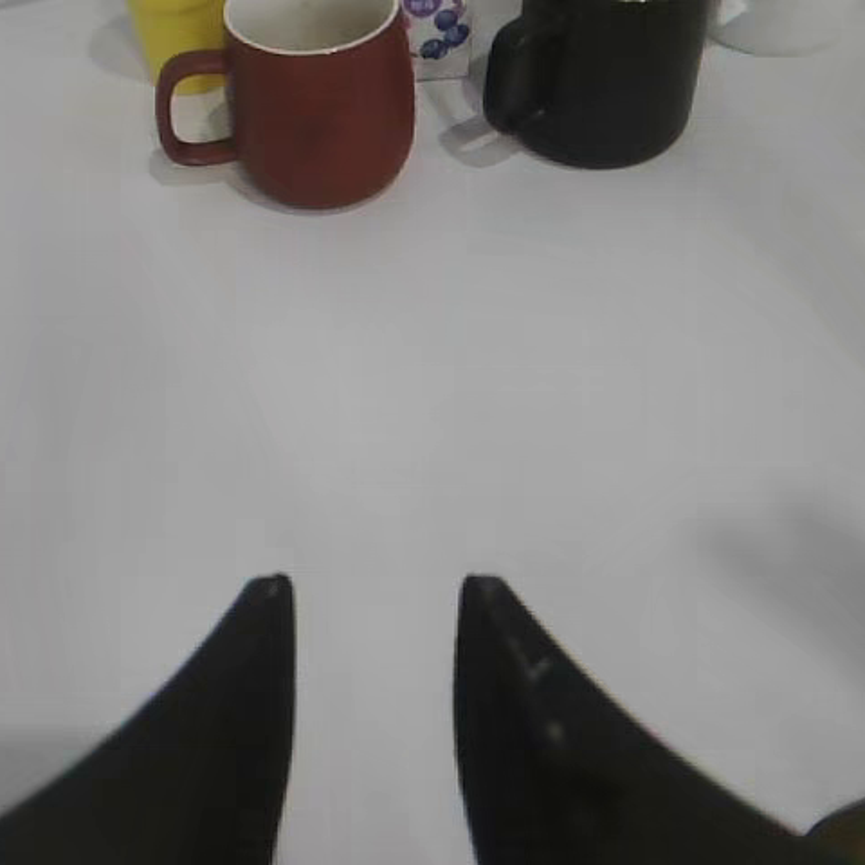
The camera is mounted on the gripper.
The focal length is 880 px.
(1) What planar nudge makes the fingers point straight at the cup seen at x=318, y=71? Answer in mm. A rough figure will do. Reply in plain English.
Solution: Pointing the fingers straight at the cup seen at x=318, y=71 calls for a shift of 18mm left and 68mm up.
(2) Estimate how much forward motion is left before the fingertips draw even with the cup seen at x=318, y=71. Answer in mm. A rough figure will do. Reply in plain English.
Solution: Along the gripper's pointing direction, the cup seen at x=318, y=71 lies ahead of the fingertips by 287mm.
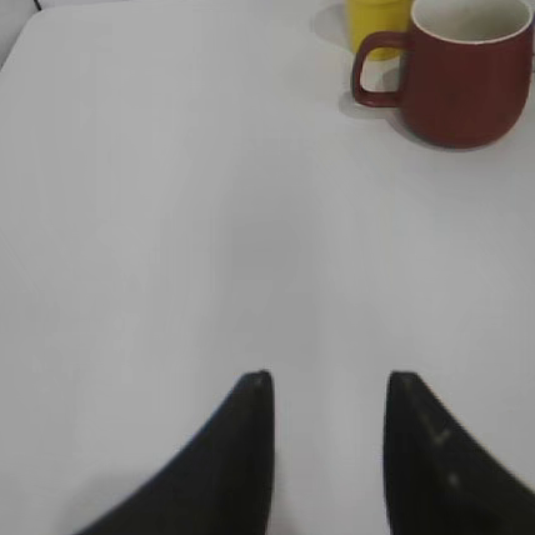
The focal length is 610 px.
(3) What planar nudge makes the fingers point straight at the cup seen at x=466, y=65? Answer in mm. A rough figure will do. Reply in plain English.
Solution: Pointing the fingers straight at the cup seen at x=466, y=65 calls for a shift of 89mm right and 43mm up.
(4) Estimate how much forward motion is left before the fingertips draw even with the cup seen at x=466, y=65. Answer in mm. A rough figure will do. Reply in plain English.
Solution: Along the gripper's pointing direction, the cup seen at x=466, y=65 lies ahead of the fingertips by 290mm.
